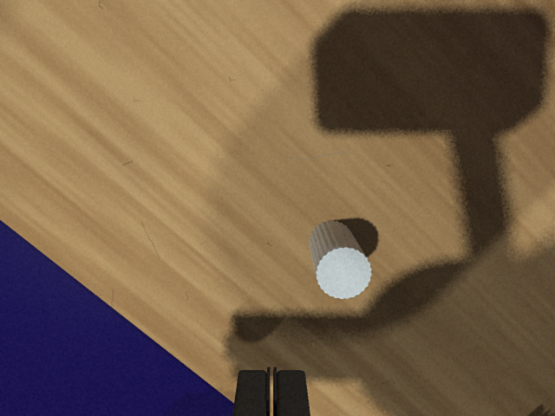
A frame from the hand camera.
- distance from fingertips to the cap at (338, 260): 5cm
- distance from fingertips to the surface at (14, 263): 10cm
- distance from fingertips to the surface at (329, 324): 3cm
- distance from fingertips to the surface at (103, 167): 9cm
